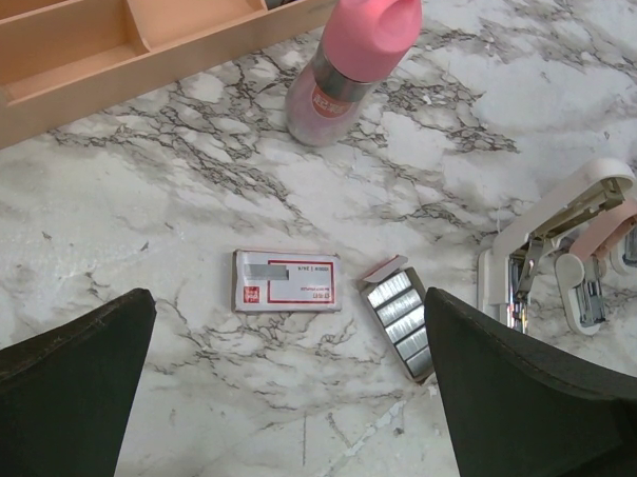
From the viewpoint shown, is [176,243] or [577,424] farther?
[176,243]

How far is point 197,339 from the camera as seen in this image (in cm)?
28.0

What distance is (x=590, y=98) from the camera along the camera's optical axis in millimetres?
423

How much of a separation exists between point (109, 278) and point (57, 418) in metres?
0.20

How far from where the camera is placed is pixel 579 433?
6.7 centimetres

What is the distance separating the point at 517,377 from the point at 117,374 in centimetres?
9.6

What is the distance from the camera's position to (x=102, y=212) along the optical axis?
10.90 inches

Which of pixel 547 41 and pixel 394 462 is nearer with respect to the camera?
pixel 394 462

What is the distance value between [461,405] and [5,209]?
0.885ft

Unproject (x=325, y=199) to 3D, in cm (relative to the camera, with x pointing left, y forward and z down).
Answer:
(-0.4, 32.3, -2.7)

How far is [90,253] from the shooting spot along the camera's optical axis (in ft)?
0.89

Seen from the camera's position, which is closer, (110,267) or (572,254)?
(110,267)

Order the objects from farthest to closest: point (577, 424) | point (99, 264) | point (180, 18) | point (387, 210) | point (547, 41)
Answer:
1. point (547, 41)
2. point (387, 210)
3. point (180, 18)
4. point (99, 264)
5. point (577, 424)

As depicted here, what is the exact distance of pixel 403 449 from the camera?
30.6 cm

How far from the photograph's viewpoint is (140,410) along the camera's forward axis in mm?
262

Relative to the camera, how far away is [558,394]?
0.07 metres

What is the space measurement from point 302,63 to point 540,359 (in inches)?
11.75

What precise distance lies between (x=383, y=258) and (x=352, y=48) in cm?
15.5

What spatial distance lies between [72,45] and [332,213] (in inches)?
7.50

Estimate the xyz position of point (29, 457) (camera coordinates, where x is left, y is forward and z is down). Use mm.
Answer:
(52, 80, 40)

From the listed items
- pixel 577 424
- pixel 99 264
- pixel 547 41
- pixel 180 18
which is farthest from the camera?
pixel 547 41

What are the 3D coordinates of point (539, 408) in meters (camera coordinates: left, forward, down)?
(-0.038, 0.078, 0.029)

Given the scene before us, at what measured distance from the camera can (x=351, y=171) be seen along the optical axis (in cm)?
33.4
